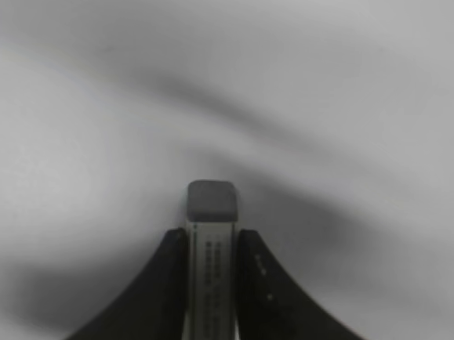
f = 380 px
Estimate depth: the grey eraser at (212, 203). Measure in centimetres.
11.9 centimetres

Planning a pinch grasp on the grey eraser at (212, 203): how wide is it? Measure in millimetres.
15 millimetres

